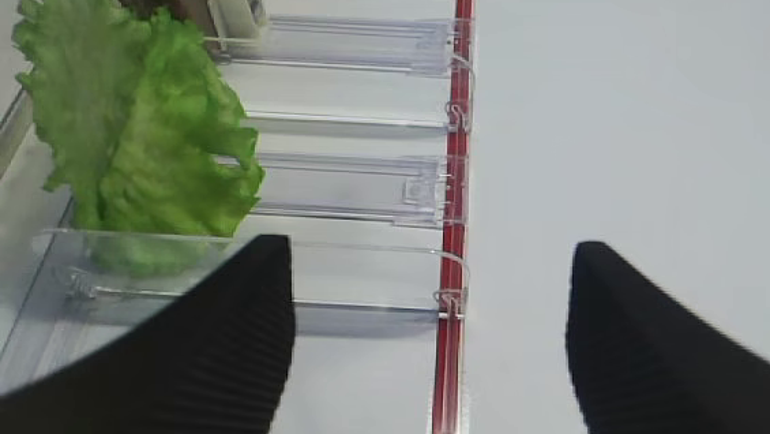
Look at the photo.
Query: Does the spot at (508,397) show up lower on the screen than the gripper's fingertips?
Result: yes
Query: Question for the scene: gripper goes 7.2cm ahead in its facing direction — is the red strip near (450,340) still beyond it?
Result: yes
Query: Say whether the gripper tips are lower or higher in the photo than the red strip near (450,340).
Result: higher
